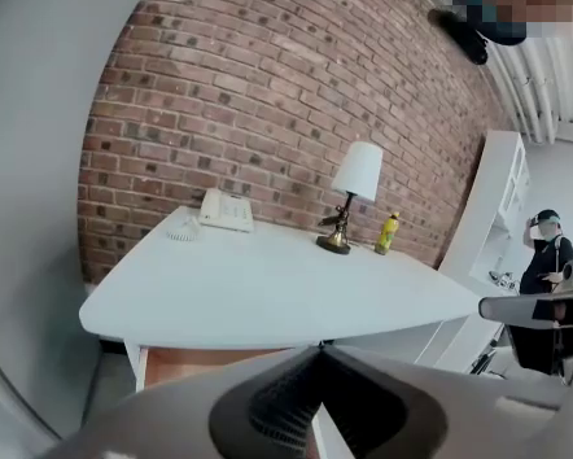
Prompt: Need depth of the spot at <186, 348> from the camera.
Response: 183 millimeters

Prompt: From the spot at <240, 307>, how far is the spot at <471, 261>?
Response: 1609 millimeters

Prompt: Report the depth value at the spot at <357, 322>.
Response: 274 millimeters

